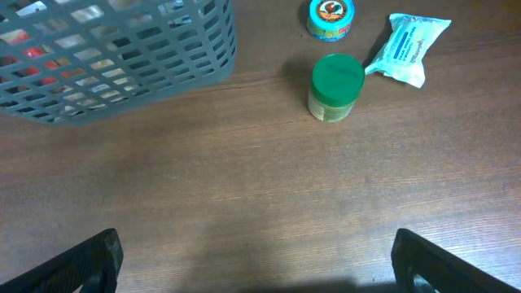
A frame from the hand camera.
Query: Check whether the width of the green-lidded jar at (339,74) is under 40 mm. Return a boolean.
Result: false
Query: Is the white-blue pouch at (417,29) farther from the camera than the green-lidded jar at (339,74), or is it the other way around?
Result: white-blue pouch
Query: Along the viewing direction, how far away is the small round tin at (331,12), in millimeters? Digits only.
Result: 425
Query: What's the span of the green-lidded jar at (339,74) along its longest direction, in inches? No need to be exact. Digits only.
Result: 4
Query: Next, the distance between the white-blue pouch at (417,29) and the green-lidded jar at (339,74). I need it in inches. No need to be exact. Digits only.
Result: 7
